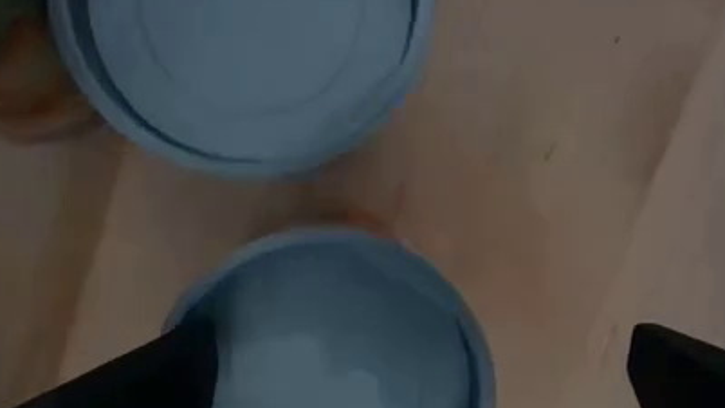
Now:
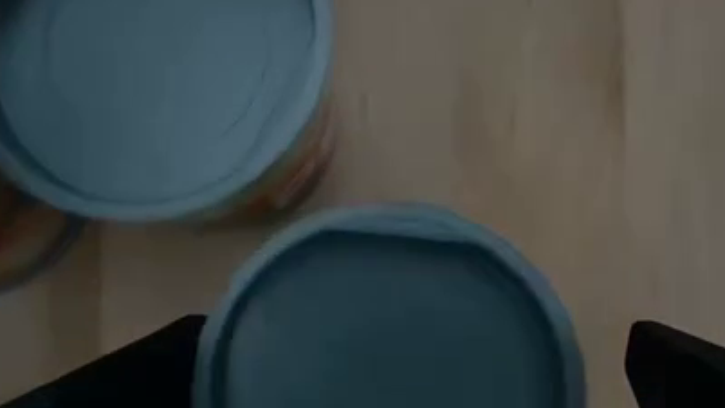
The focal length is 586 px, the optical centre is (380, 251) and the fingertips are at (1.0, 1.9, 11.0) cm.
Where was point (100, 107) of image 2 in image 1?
[176, 41]
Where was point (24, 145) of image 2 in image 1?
[98, 51]
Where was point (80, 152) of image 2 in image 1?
[144, 74]
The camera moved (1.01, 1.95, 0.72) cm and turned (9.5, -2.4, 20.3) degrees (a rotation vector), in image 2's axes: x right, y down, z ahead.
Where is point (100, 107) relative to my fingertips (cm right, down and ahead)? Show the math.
Match in image 1: (176, 41)
Lens distortion: small
With the camera's turn undone = (176, 41) rotated by (-9.5, 2.4, -20.3) degrees = (169, 220)
Disparity in y = 220 - 107 = 113 px
Pixels from centre = 220 - 251 = -31 px
Depth = (focal length × move down - pixels from centre × move ahead) / disparity = (586 × 1.95 - (-31) × 0.72) / 113 = (1142.7 - (-22.32)) / 113 = 1165.02 / 113 = 10.3 cm
Right of the camera = (x - centre x) × depth / focal length = (100 - 380) × 10.3 / 586 = -4.9 cm
Down from the camera = (y - centre y) × depth / focal length = (107 - 251) × 10.3 / 586 = -2.5 cm
From the fingertips = (right, down, depth) - fingertips = (-4.9, -2.5, 10.3) - (1.0, 1.9, 11.0) = (-5.9, -4.4, -0.7) cm
Would closing now pinch that exact spot? no
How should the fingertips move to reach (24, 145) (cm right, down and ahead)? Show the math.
Match in image 1: (98, 51)
Lens distortion: small
With the camera's turn undone = (98, 51) rotated by (-9.5, 2.4, -20.3) degrees = (102, 255)
Disparity in y = 255 - 145 = 110 px
Pixels from centre = 255 - 251 = 4 px
Depth = (focal length × move down - pixels from centre × move ahead) / disparity = (586 × 1.95 - 4 × 0.72) / 110 = (1142.7 - 2.88) / 110 = 1139.82 / 110 = 10.4 cm
Right of the camera = (x - centre x) × depth / focal length = (24 - 380) × 10.4 / 586 = -6.3 cm
Down from the camera = (y - centre y) × depth / focal length = (145 - 251) × 10.4 / 586 = -1.9 cm
From the fingertips = (right, down, depth) - fingertips = (-6.3, -1.9, 10.4) - (1.0, 1.9, 11.0) = (-7.3, -3.8, -0.6) cm
Would closing now pinch that exact spot? no
